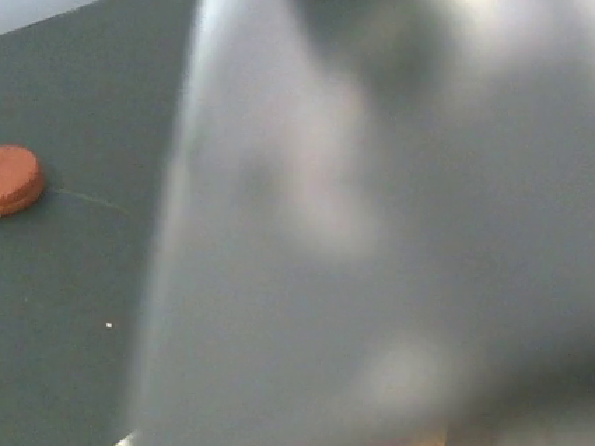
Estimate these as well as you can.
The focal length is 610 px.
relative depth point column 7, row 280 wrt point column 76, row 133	-7.8cm
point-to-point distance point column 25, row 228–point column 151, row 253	7.4cm
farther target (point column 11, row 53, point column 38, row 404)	point column 11, row 53
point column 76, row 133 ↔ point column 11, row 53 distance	11.4cm
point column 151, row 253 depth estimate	32.4cm
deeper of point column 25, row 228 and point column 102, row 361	point column 25, row 228
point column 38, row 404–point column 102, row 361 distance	3.2cm
